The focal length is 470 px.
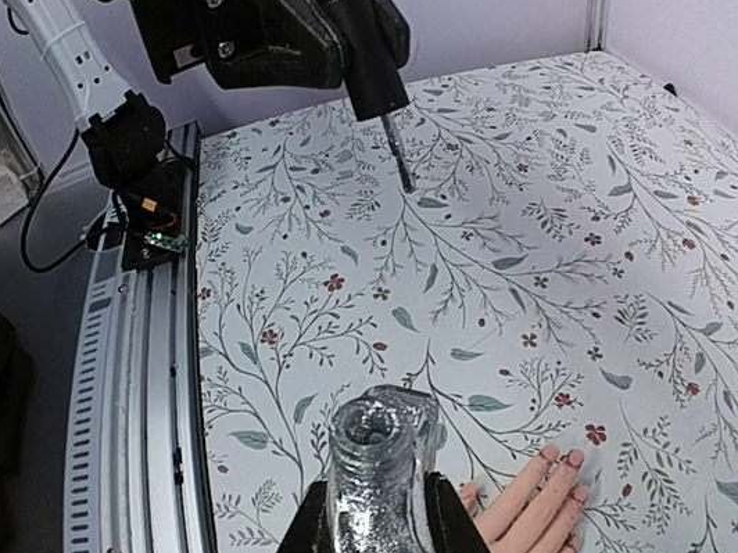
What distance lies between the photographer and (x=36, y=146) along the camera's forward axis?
0.623 metres

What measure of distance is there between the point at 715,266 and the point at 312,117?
0.539m

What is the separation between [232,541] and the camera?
0.925 ft

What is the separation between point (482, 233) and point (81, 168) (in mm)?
622

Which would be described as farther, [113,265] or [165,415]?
[113,265]

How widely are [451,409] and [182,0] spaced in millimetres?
301

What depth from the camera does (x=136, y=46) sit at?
1.890 ft

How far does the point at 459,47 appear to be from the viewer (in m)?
0.712

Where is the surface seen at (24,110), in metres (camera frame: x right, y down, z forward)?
(-0.546, -0.256, 0.576)

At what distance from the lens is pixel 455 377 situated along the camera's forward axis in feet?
1.138

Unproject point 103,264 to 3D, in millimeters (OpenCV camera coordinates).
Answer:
(-310, -12, 493)

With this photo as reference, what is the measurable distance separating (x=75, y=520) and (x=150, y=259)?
277mm

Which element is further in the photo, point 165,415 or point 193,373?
point 193,373

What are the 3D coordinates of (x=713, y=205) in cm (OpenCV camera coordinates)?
(38.1, -7.5, 42.2)

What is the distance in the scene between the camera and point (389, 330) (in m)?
0.384

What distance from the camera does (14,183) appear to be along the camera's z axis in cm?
59.4

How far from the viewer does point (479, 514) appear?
0.275 m

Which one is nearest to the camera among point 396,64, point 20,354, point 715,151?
point 396,64

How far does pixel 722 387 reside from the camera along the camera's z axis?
11.61 inches

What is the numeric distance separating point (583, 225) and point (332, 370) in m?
0.278

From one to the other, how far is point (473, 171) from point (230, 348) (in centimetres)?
31.6

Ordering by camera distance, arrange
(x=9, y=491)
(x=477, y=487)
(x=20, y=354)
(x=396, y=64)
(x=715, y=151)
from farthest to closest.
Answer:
1. (x=715, y=151)
2. (x=20, y=354)
3. (x=9, y=491)
4. (x=477, y=487)
5. (x=396, y=64)

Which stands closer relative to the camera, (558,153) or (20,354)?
(20,354)
